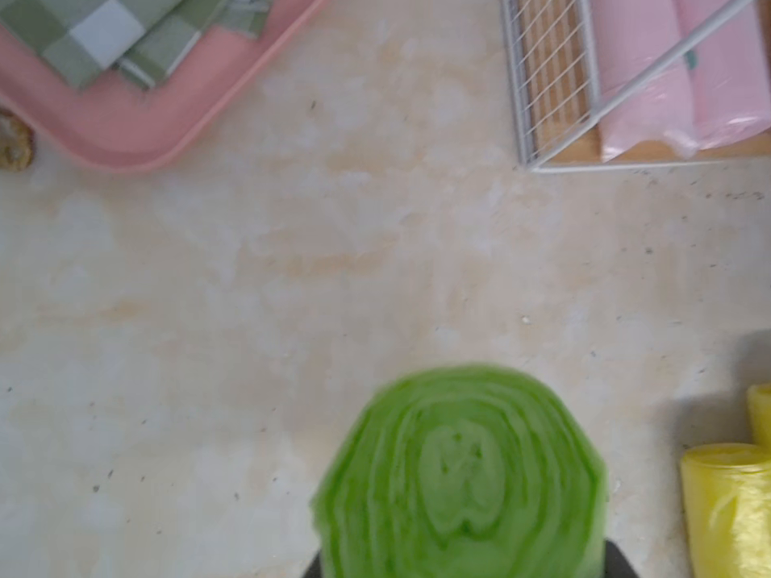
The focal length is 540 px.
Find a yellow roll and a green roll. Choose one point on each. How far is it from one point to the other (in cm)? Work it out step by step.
Yellow roll: pixel (733, 475), depth ≈ 28.0 cm
Green roll: pixel (459, 505), depth ≈ 7.6 cm
Offset in the image plane ≈ 16.2 cm
Depth offset = 28.0 − 7.6 = 20.4 cm
Straight-line distance = √(offset in the image plane² + depth offset²) = √(16.2² + 20.4²) = 26.0 cm
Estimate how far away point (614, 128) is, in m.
0.286
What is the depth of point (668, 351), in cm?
32.3
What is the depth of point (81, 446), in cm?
24.0
